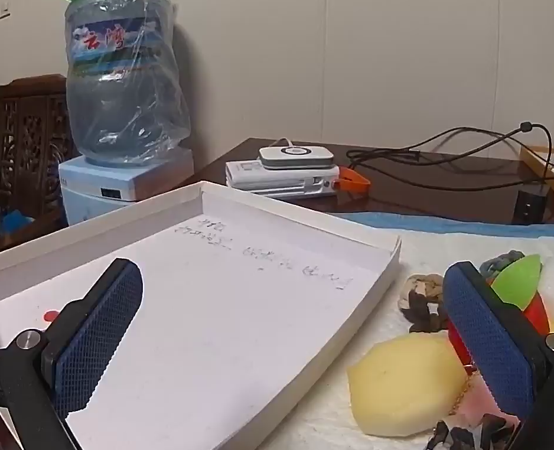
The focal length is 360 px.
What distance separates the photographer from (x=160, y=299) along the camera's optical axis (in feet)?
0.933

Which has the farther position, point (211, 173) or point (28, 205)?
point (28, 205)

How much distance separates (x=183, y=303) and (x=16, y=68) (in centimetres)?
136.6

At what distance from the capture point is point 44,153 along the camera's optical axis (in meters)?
0.991

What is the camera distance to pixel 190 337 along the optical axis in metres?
0.248

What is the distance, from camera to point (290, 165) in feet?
1.539

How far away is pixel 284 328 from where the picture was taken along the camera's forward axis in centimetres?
26.0

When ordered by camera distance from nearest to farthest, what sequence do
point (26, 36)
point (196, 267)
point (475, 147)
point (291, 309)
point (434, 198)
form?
point (291, 309) < point (196, 267) < point (434, 198) < point (475, 147) < point (26, 36)

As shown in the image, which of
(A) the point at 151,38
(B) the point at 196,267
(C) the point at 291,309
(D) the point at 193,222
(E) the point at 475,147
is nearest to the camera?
(C) the point at 291,309

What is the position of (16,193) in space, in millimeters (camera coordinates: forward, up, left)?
(1048, 68, 921)

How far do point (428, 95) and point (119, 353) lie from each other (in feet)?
2.433

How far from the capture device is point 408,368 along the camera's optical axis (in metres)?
0.174

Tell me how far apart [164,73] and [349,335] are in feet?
2.255

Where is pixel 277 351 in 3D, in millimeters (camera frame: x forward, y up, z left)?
(238, -86, 0)

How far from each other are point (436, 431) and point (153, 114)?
29.32 inches

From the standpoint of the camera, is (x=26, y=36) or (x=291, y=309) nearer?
(x=291, y=309)

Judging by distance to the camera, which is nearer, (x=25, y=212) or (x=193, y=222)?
(x=193, y=222)

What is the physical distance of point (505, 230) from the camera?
376 mm

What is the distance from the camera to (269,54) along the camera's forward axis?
0.768 meters

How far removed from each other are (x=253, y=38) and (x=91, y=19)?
0.375 meters

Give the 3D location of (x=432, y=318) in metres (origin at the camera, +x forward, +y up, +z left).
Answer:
(0.248, -0.073, -0.113)

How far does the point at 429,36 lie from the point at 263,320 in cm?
68.6

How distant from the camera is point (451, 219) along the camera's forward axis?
422 millimetres
